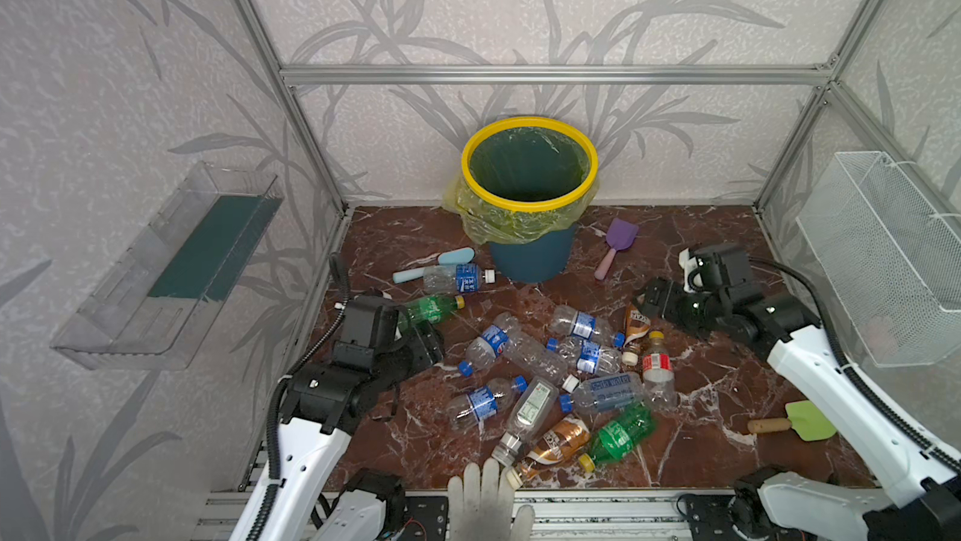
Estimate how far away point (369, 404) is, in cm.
51.4
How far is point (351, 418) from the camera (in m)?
0.490
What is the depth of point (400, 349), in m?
0.635
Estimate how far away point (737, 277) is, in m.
0.595
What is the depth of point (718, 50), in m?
0.961
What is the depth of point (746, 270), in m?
0.599
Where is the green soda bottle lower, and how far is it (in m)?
(616, 442), 0.782 m
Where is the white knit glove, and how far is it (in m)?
(482, 514), 0.755 m
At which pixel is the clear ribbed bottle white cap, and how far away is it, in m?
(527, 353), 0.880 m
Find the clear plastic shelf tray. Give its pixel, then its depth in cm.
(181, 272), 68.2 cm
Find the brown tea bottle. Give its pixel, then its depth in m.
(569, 438), 0.790 m
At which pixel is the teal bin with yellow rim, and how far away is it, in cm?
(525, 180), 107.5 cm
